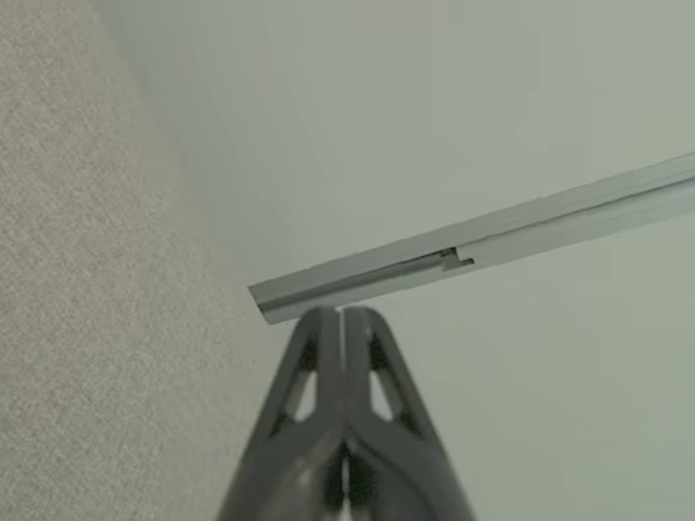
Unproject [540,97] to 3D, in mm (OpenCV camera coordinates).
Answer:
(191, -162, 699)

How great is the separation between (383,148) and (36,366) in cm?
53.4

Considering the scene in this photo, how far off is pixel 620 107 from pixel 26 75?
58.1 centimetres

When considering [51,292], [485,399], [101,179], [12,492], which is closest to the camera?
[12,492]

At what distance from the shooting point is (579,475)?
0.960 meters

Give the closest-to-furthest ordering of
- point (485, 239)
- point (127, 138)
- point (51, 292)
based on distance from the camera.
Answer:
point (51, 292) → point (127, 138) → point (485, 239)

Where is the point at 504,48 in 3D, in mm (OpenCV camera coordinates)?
(150, -203, 676)

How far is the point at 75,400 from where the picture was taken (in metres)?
0.251

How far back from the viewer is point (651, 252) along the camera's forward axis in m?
0.790

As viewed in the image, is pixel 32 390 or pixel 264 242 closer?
pixel 32 390

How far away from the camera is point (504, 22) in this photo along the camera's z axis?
663mm

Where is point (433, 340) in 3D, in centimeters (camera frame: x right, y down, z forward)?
(10.6, 9.8, 85.9)

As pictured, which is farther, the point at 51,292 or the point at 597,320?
the point at 597,320

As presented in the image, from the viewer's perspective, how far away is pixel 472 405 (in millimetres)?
905

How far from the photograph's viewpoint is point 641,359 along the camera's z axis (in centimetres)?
86.1

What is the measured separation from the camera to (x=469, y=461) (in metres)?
0.951

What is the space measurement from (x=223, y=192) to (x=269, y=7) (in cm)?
19.9

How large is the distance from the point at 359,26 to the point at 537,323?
40.5 centimetres

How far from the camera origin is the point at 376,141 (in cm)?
72.7

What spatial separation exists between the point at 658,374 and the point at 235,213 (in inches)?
21.83

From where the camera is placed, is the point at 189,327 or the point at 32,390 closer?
the point at 32,390

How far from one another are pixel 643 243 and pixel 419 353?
0.943 ft

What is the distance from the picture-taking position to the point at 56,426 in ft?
0.782
